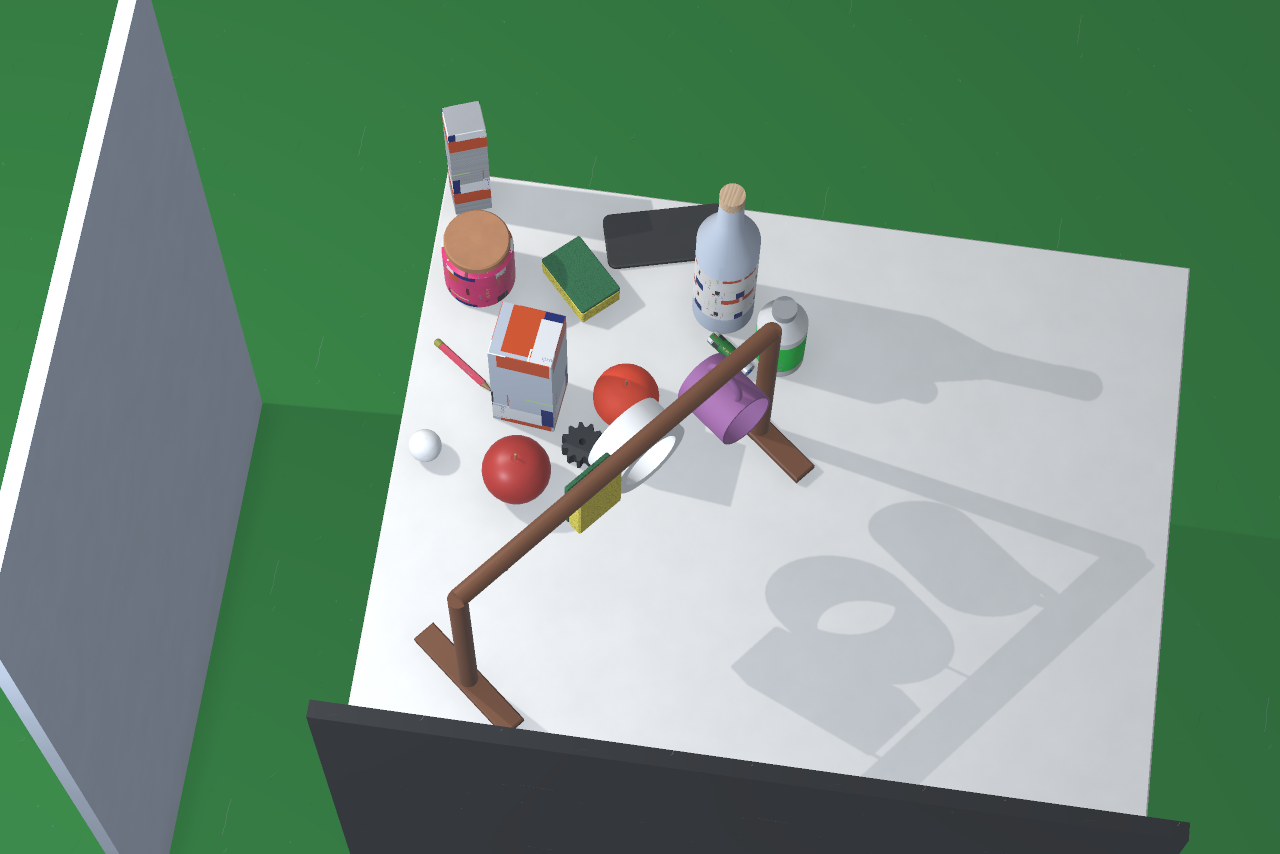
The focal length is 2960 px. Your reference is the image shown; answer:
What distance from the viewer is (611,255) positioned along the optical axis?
3.66 meters

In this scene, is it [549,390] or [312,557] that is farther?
[312,557]

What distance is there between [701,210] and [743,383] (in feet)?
1.34

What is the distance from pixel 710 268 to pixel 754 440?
0.23 meters

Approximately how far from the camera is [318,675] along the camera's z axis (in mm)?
4392

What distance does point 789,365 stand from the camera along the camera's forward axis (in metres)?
3.58

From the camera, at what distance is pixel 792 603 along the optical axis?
11.482ft

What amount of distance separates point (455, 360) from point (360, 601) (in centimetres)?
92.0

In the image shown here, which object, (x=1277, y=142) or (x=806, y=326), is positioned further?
(x=1277, y=142)

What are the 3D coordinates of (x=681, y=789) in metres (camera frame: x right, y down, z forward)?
(0.045, 0.397, 3.245)

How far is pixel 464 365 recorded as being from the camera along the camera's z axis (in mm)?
3602

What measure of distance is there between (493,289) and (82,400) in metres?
0.53

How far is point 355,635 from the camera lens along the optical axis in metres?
4.42

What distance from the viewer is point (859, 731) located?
3.44 metres

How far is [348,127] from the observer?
186.70 inches

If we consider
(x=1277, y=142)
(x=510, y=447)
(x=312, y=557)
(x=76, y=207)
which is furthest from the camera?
(x=1277, y=142)

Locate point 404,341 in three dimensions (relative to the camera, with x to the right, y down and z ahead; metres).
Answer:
(-0.366, -0.133, 4.600)
